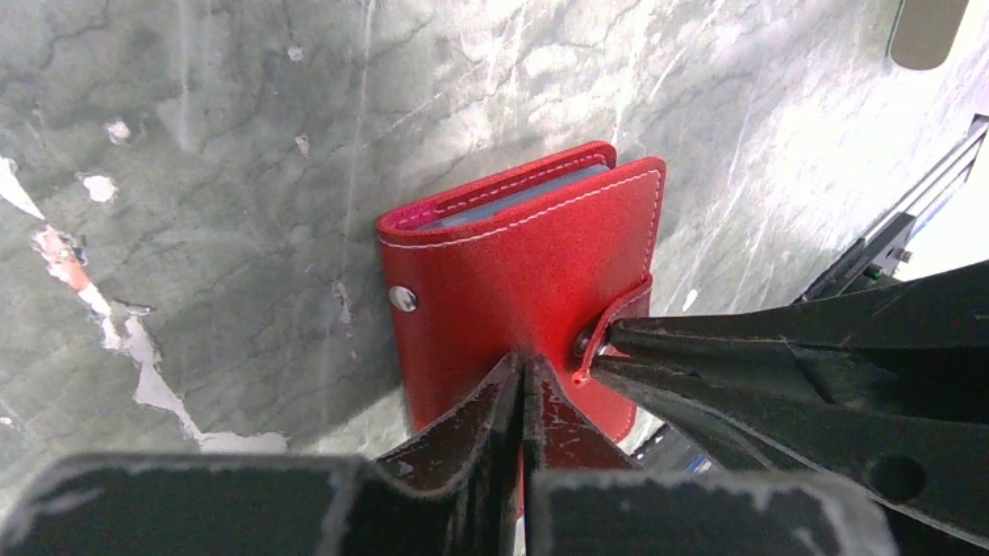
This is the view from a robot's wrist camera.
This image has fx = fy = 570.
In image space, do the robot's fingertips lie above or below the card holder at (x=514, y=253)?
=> below
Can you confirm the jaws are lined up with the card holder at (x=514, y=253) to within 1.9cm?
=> no
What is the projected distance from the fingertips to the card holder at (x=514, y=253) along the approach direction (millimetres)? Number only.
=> 7
